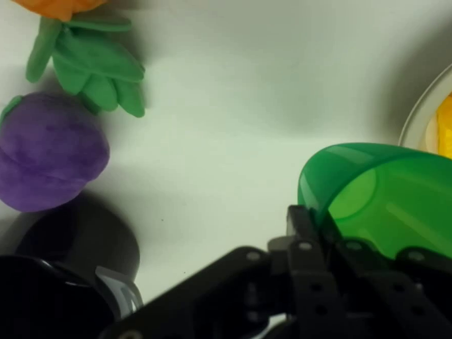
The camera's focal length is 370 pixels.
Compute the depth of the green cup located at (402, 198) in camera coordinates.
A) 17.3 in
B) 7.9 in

B

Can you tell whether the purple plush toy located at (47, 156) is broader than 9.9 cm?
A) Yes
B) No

B

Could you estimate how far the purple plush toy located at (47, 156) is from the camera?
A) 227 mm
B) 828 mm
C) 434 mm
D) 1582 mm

A

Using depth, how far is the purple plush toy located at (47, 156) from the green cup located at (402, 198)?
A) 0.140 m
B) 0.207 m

B

